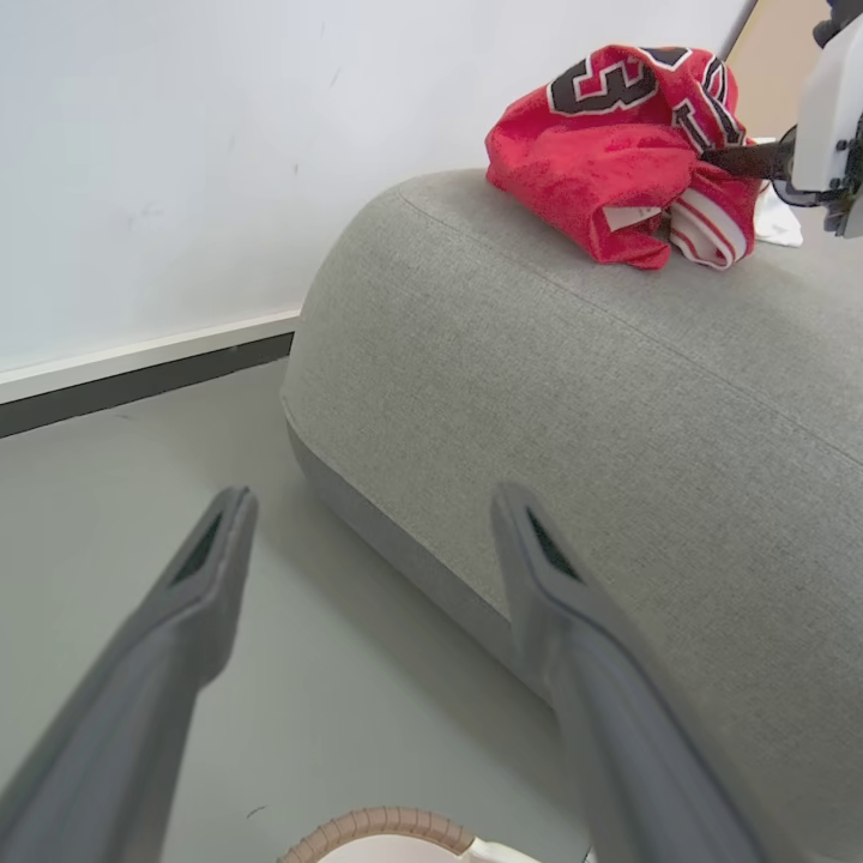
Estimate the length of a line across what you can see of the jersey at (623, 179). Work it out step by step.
Actual size ≈ 12.3 cm
Endpoints: (623, 46), (623, 260)
Size in pixels = 260 - 46 = 214 px
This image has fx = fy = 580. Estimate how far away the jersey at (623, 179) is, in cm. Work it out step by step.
Depth = focal length * actual size / size in pixels = 580 * 12.3 / 214 = 33.3 cm
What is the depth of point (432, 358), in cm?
40.5
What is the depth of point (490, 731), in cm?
48.6
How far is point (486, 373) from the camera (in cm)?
38.5
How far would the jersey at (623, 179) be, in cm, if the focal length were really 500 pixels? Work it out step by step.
Depth = focal length * actual size / size in pixels = 500 * 12.3 / 214 = 28.7 cm
